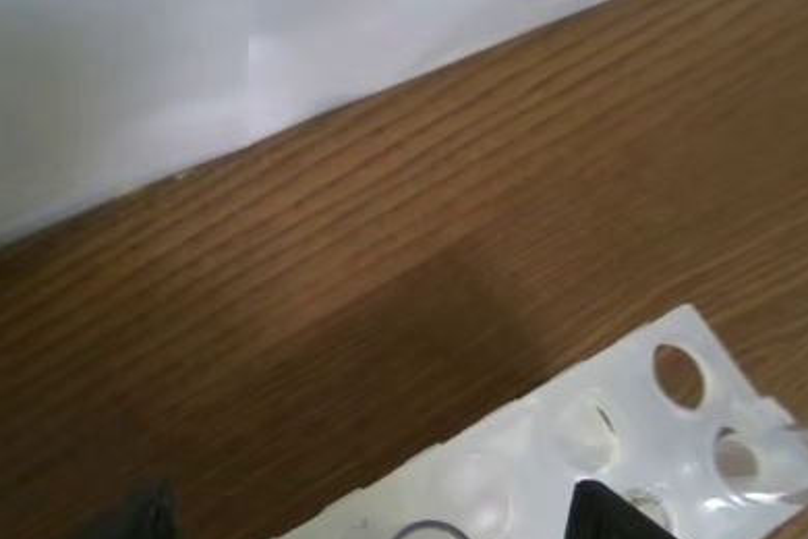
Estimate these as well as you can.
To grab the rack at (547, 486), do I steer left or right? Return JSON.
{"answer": "right"}
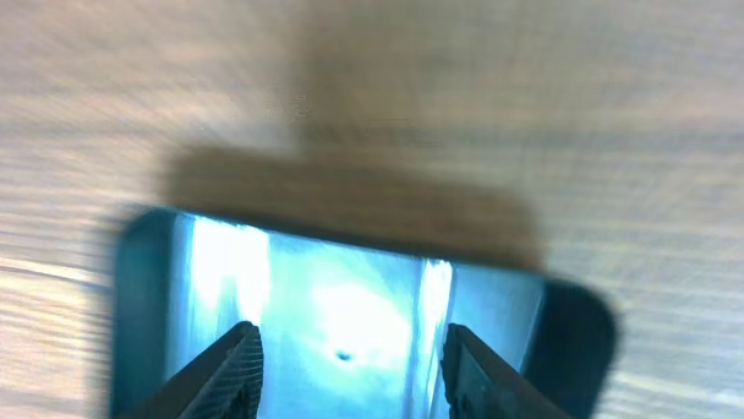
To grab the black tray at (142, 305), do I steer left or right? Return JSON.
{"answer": "left"}
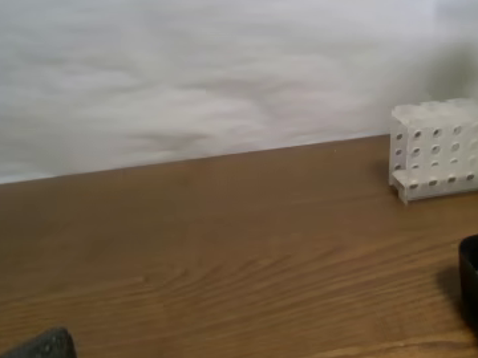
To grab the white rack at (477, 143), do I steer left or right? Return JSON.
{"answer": "right"}
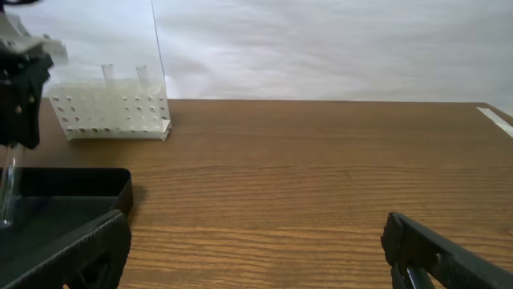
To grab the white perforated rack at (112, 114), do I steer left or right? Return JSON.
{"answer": "left"}
